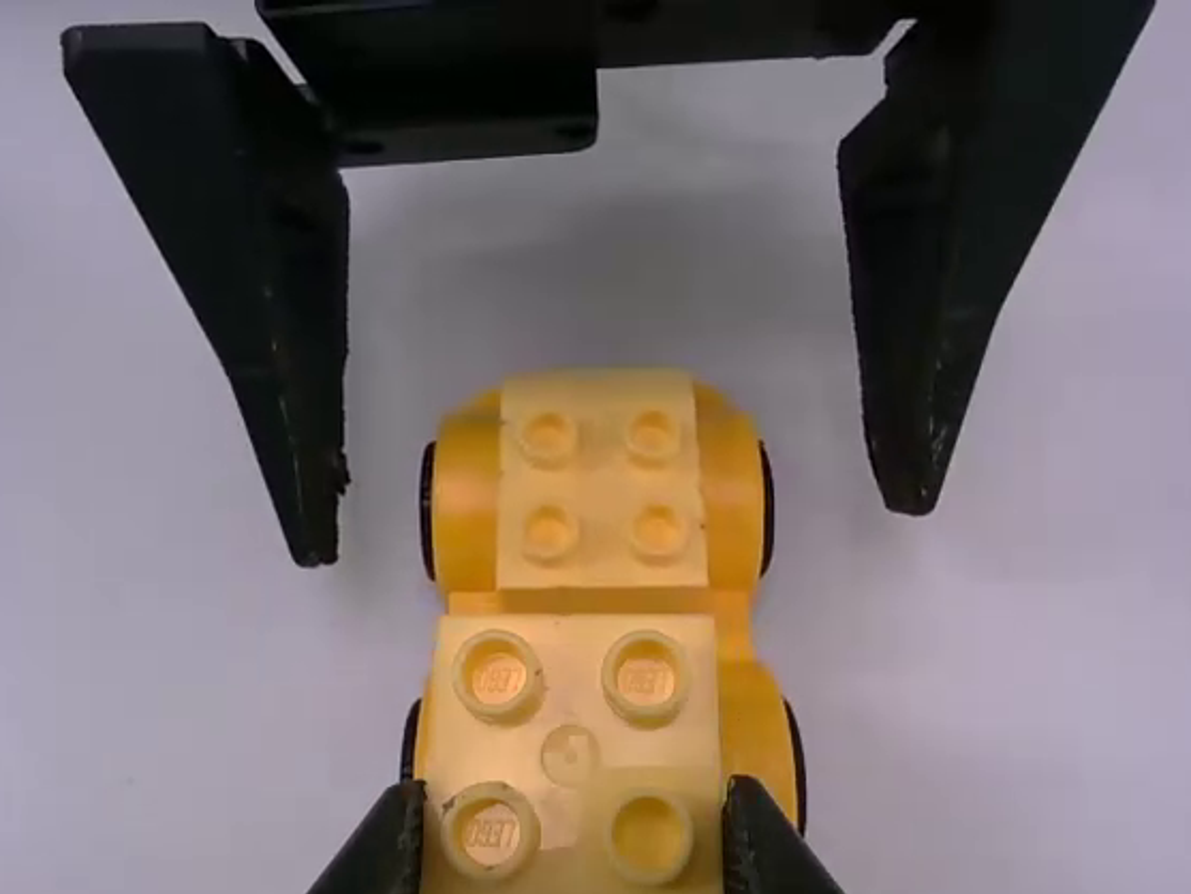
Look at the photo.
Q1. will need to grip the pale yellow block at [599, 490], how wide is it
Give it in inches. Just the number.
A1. 1.2

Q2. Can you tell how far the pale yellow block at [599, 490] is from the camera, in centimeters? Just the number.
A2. 12.9

